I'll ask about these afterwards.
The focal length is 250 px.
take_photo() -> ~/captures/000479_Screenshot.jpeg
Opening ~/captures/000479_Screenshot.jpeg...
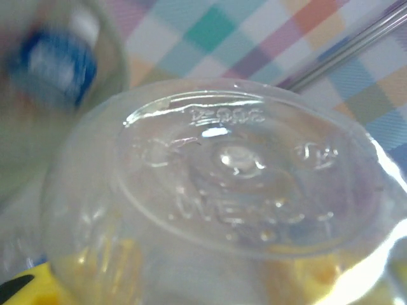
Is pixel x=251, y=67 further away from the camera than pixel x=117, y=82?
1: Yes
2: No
1
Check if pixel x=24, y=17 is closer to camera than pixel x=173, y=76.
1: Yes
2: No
1
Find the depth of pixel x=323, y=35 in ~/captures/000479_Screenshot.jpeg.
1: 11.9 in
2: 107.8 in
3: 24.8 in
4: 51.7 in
3
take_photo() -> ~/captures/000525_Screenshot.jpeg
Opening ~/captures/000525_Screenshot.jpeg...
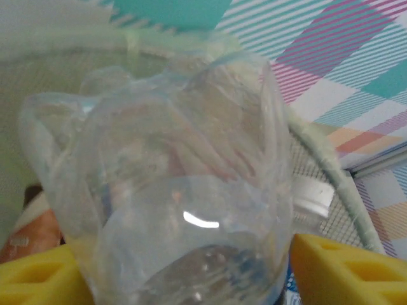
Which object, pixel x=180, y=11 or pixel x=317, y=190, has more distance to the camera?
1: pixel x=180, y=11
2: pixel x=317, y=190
1
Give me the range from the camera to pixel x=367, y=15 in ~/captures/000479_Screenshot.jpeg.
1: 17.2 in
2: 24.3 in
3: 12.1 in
2
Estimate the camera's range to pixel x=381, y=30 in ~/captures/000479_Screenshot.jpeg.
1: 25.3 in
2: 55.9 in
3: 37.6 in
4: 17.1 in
1
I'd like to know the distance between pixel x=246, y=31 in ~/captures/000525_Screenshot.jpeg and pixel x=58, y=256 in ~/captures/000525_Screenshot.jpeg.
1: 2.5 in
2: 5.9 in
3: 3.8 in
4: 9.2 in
4
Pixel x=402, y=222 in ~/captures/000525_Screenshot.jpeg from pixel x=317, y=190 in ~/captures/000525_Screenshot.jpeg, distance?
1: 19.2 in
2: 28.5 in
2
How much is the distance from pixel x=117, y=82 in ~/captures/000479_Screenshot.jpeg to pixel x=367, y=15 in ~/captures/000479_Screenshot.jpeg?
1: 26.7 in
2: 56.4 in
1
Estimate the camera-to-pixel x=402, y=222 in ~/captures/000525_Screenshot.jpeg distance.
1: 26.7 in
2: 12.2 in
1
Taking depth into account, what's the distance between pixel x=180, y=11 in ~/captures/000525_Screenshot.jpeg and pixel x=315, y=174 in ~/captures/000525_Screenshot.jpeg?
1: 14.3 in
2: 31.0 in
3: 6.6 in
3
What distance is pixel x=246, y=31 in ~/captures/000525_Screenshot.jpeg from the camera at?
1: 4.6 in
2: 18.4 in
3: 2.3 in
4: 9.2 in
4
